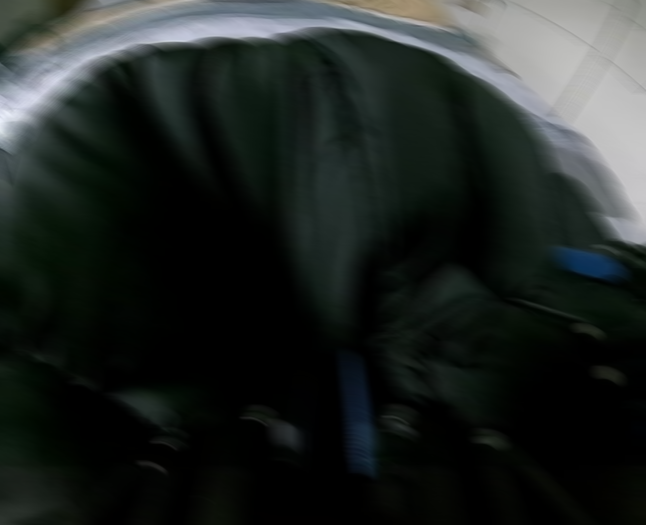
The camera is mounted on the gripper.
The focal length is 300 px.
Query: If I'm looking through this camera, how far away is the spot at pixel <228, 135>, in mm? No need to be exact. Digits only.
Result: 103
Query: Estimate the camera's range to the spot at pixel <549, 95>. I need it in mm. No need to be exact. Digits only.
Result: 943
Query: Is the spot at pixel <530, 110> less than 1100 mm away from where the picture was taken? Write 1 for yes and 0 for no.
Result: 1
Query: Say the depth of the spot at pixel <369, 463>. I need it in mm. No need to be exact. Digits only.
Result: 59
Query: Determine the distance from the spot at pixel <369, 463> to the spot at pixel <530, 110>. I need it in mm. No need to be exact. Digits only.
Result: 666
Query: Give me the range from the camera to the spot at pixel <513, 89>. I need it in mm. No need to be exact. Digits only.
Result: 500
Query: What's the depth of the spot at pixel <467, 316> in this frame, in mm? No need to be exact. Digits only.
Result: 106
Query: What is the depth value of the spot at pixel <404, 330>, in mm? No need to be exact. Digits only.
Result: 107
